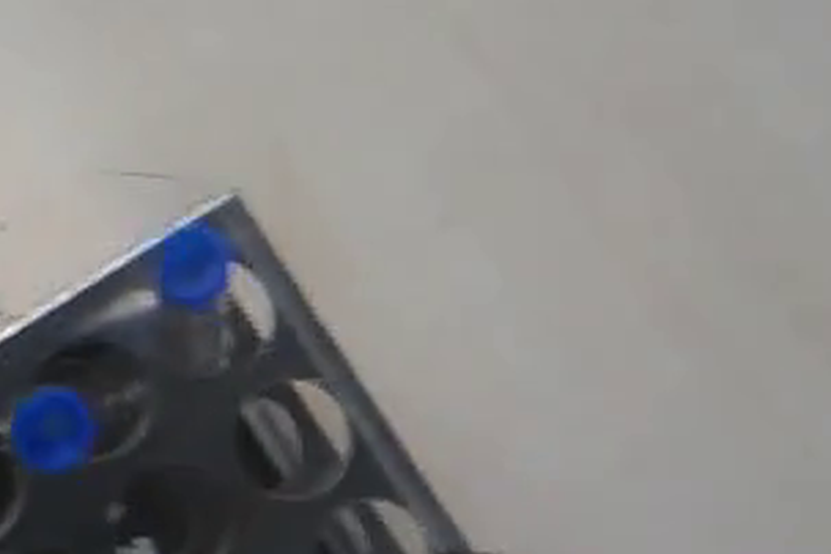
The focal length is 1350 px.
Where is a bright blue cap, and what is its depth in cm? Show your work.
Location: (53, 429)
Opposite edges: (53, 388), (53, 473)
Size in pixels = 473 - 388 = 85 px
Physical size ≈ 1.2 cm
Depth = focal length · physical size / size in pixels = 1350 · 1.2 / 85 = 19.1 cm
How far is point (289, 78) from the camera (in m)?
0.335
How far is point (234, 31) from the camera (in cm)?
33.5
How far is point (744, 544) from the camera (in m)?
0.339
